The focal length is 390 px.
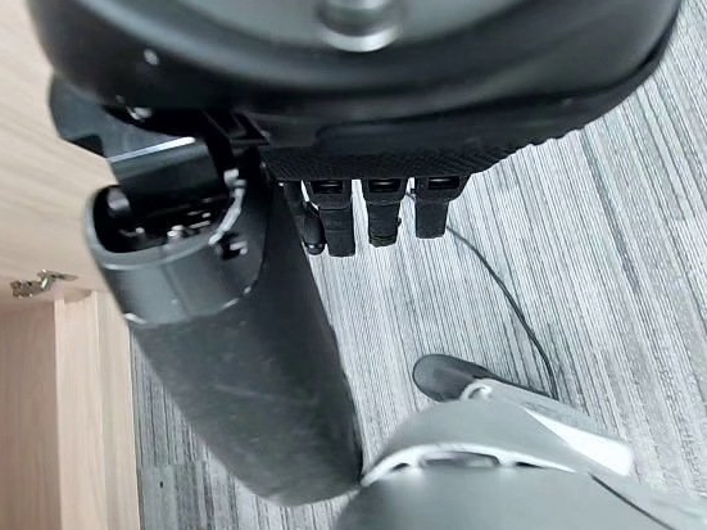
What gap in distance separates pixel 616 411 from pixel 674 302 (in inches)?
6.40

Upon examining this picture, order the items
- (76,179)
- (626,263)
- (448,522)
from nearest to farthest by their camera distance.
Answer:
1. (448,522)
2. (76,179)
3. (626,263)

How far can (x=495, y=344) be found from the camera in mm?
581

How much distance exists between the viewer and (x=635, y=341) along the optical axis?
531 mm

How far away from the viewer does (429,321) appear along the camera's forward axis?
620 millimetres

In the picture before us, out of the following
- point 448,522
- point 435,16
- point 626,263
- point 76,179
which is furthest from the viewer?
point 626,263

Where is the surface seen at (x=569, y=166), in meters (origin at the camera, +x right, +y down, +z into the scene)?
(0.322, -0.147, 0.605)

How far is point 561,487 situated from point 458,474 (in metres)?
0.025

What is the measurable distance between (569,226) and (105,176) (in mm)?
613

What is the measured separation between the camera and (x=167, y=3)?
0.044 metres

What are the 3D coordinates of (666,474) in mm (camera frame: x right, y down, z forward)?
(391, 262, 489)

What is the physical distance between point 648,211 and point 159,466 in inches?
35.22

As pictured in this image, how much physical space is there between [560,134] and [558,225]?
59.1 centimetres

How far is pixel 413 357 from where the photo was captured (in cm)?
61.7

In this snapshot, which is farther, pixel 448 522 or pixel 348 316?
pixel 348 316

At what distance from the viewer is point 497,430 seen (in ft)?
0.431

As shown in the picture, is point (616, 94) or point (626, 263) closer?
point (616, 94)

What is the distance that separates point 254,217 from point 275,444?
0.047m

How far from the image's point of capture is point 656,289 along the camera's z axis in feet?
1.762

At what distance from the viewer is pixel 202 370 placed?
0.064 meters

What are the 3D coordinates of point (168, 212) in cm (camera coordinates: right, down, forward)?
(-3.0, -0.8, 6.3)

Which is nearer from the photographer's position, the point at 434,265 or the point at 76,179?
the point at 76,179

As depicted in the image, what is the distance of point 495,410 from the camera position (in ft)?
0.502
